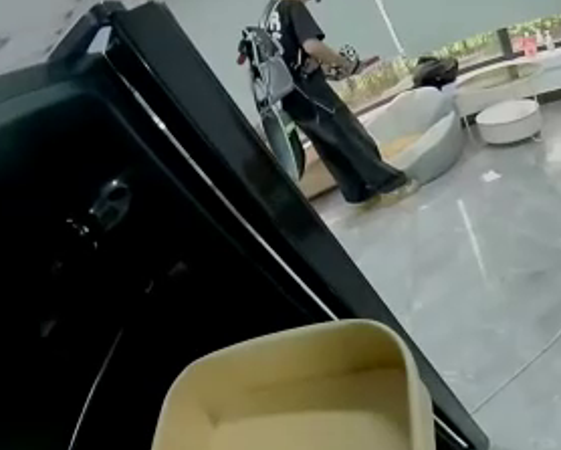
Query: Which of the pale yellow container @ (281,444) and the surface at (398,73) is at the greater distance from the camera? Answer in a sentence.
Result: Depth comparison of the pale yellow container @ (281,444) and the surface at (398,73): the farther is the surface at (398,73).
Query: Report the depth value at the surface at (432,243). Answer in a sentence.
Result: The surface at (432,243) is at a depth of 144 centimetres.
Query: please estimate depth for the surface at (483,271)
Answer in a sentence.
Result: Seen from the camera, the surface at (483,271) lies at a depth of 108 centimetres.
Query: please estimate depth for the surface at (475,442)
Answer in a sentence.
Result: The surface at (475,442) sits 50 centimetres from the camera.
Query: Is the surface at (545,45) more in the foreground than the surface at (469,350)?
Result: No.
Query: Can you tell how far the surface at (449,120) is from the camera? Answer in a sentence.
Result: The picture puts the surface at (449,120) at a depth of 194 centimetres.
